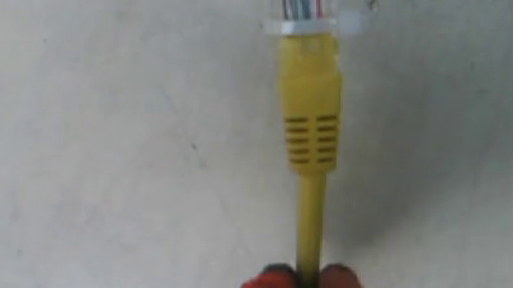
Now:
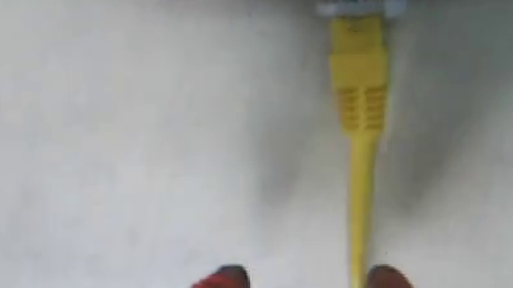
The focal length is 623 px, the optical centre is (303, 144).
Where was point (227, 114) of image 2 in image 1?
out of view
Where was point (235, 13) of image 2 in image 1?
out of view
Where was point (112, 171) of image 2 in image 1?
out of view
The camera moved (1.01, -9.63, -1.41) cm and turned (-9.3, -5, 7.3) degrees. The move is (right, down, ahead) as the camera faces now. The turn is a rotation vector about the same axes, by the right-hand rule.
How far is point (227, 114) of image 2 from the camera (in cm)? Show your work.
Match in image 1: out of view, so can't triangulate
Depth ≈ 13.9 cm
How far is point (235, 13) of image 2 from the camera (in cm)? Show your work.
Match in image 1: out of view, so can't triangulate
Depth ≈ 13.5 cm
